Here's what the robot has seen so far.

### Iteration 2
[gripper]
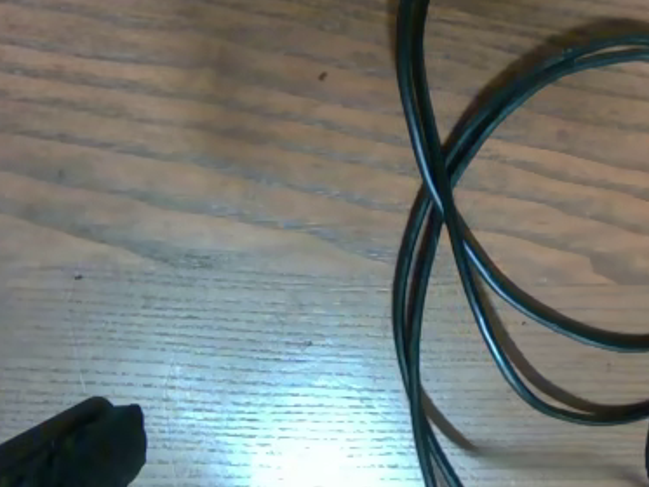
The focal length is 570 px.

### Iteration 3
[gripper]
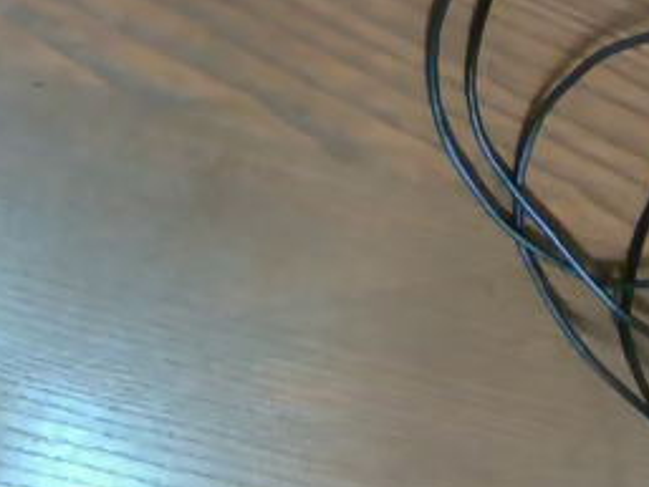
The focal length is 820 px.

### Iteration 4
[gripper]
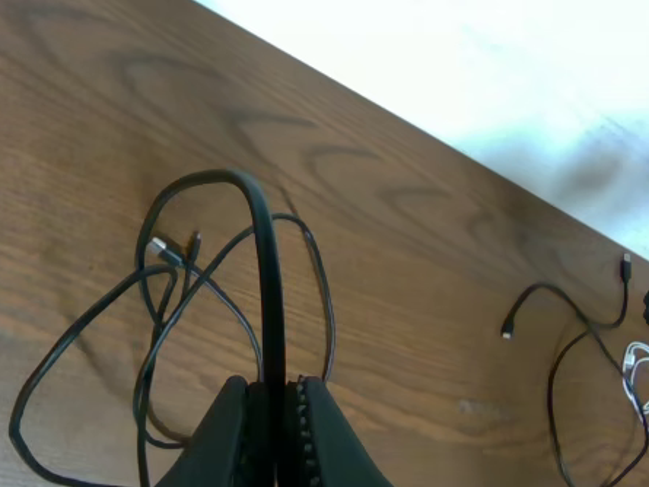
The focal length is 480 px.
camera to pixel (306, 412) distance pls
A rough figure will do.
Around 3 inches.
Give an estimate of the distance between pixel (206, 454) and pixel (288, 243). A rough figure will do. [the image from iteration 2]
Around 3 inches.
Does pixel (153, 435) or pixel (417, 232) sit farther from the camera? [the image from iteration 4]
Pixel (417, 232).
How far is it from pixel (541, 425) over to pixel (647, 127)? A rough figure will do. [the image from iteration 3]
Around 6 inches.
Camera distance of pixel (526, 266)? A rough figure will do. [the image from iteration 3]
Around 15 inches.
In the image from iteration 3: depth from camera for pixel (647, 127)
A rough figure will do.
Around 15 inches.
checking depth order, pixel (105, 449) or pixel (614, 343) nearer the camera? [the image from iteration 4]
Pixel (105, 449).
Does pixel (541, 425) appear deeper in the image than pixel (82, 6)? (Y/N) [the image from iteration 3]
Y.
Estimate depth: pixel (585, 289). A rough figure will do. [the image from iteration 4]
Around 29 inches.
